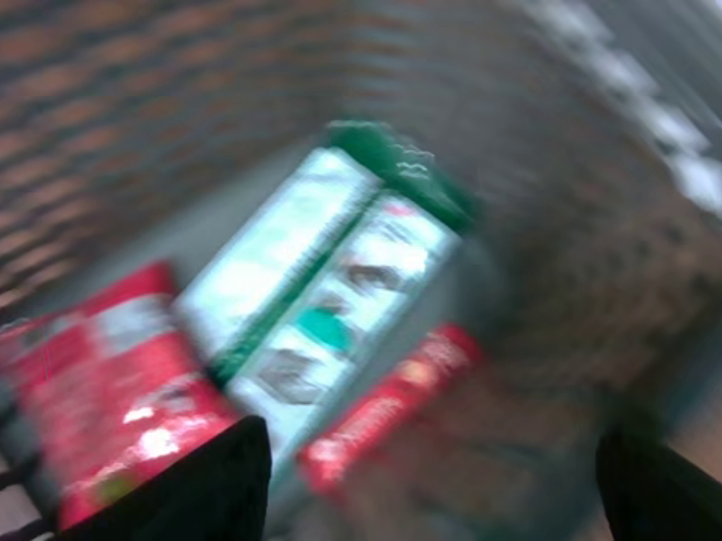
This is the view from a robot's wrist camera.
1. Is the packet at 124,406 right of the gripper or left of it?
I'd say left.
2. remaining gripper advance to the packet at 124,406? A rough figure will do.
About 0.16 m, forward only.
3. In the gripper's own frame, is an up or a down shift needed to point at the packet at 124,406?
You'd move down.
